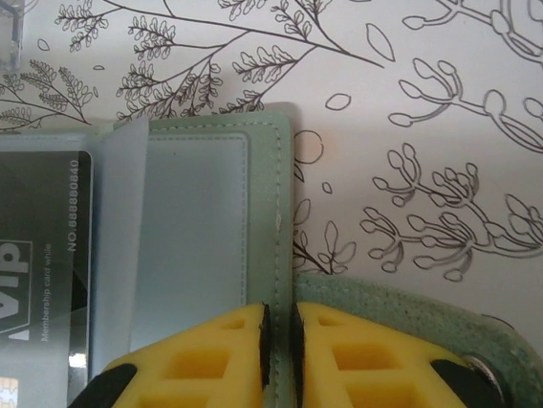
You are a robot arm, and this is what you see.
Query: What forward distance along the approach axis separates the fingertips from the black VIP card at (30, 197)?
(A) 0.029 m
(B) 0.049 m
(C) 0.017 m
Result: A
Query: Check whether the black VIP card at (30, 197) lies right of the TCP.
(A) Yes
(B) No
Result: B
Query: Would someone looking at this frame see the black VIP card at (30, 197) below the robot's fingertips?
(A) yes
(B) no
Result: B
